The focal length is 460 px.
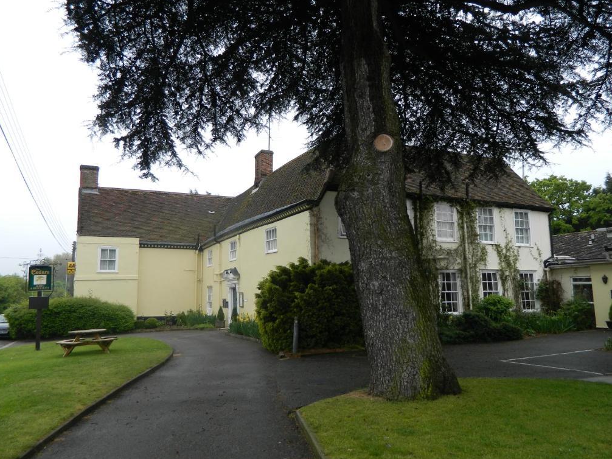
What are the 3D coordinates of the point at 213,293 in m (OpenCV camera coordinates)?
(-5.50, 3.81, 27.30)

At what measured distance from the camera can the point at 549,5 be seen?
879 cm

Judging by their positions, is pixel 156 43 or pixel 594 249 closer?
pixel 156 43

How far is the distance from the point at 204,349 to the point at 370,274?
10.2 m

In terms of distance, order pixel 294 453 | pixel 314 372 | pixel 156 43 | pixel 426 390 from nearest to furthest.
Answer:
pixel 294 453 < pixel 426 390 < pixel 156 43 < pixel 314 372

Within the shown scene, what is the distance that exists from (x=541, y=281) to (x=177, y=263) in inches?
835

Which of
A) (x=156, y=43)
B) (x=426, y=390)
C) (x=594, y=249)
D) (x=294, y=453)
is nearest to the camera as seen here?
(x=294, y=453)

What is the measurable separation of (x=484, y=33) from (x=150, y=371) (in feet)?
35.3

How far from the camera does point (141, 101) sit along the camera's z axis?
9491 millimetres

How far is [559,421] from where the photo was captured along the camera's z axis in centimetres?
577

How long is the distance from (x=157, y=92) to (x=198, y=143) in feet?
4.86

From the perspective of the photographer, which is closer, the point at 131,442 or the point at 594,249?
the point at 131,442

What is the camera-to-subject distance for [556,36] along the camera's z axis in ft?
30.5

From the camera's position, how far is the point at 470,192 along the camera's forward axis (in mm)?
20942

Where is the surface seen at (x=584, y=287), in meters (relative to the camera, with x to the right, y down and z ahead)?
(12.92, 2.67, 21.37)

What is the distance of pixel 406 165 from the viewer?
1232cm

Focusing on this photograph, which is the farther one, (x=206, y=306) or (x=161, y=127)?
(x=206, y=306)

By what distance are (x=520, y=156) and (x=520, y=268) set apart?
11.8 meters

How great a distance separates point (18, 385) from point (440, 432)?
28.0ft

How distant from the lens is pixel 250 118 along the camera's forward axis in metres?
11.1

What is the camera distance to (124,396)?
8.79 m

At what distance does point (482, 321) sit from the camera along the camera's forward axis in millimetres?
16648

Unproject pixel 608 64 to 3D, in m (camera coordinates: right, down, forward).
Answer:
(5.95, -3.23, 9.06)
